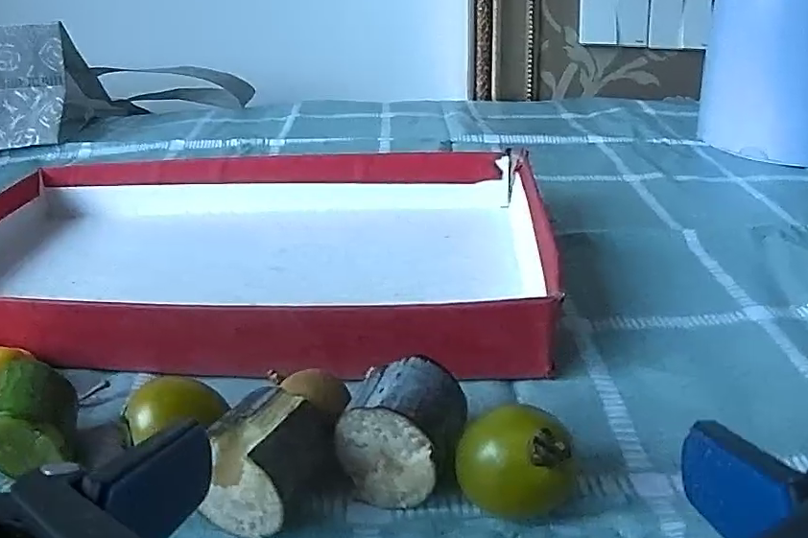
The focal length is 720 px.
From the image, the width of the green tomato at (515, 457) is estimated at 3.4 cm.
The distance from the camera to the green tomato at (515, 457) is 18.7 cm.
